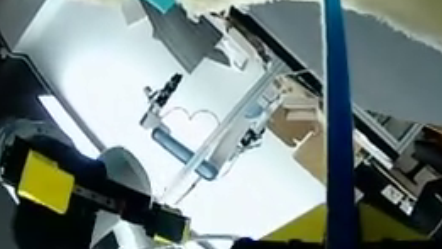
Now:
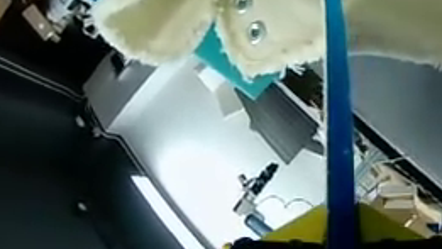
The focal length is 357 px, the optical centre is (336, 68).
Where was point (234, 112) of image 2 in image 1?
[137, 21]
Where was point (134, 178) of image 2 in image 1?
[42, 99]
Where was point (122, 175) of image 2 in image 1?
[30, 97]
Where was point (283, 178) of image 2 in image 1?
[187, 89]
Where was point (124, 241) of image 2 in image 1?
hidden
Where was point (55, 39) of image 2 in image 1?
out of view
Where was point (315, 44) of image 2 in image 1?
out of view
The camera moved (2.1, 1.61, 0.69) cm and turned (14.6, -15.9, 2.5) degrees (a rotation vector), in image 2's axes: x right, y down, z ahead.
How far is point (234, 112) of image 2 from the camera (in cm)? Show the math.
Match in image 1: (137, 21)
Lens distortion: too large to triangulate
Depth by eye ~ 349.5 cm
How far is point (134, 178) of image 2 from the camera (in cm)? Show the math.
Match in image 1: (42, 99)
Lens distortion: too large to triangulate
Depth by eye ~ 329.4 cm
